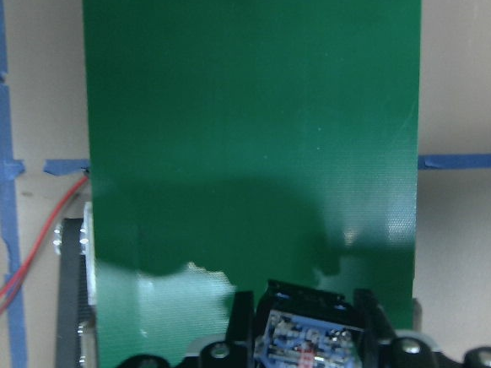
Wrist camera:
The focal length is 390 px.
Distance from the fingertips to the button seen at (308, 342): 2.3cm.
